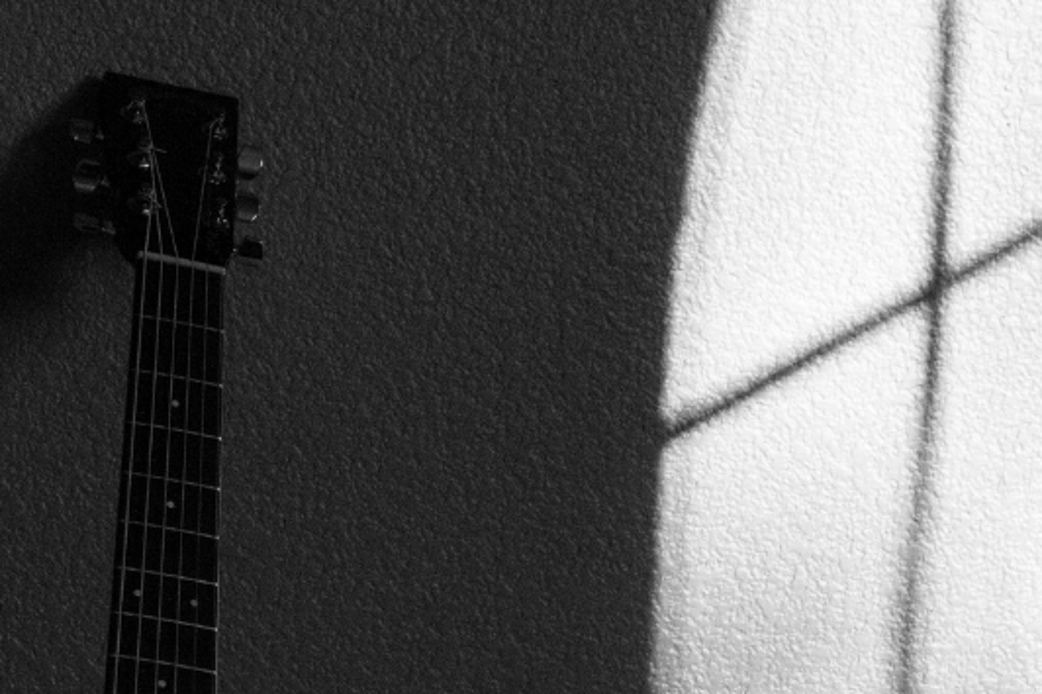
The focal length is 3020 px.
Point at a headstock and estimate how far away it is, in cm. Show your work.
Pixel: (167, 171)
Endpoints: (93, 112), (261, 249)
Size in pixels = √((261 − 93)² + (249 − 112)²) = 217 px
Actual size ≈ 11.2 cm
Depth = focal length × actual size ÷ size in pixels = 3020 × 11.2 ÷ 217 = 155.9 cm
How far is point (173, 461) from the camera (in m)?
1.495
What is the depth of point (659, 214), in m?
1.741
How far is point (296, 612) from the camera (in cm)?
170.7
